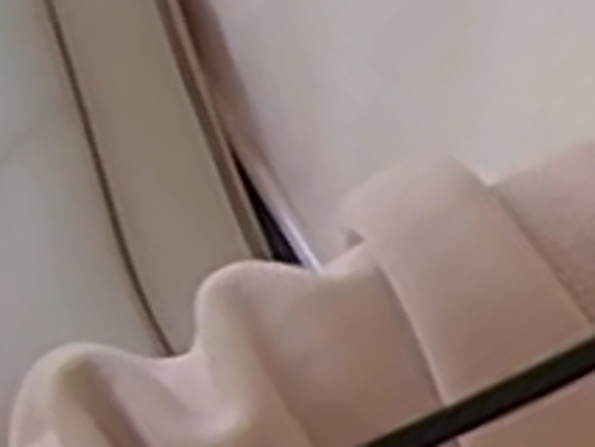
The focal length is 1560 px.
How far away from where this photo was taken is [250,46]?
984 millimetres

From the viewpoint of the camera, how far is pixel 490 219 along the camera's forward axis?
0.269 meters

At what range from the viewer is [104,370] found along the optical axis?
27.1 centimetres

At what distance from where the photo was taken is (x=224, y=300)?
0.921 ft

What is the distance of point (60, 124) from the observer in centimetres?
122.1

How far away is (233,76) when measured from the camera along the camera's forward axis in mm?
1018

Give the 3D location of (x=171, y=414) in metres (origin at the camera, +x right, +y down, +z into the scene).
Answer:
(-0.021, 0.033, 0.265)

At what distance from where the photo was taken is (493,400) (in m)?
0.239

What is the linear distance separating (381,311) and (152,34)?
2.827 ft

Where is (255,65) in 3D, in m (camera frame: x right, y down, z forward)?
(-0.027, -0.099, 0.987)

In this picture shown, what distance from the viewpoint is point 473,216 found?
27.0 cm

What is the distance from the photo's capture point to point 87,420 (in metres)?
0.269

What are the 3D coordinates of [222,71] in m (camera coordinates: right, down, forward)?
(-0.050, -0.100, 1.029)
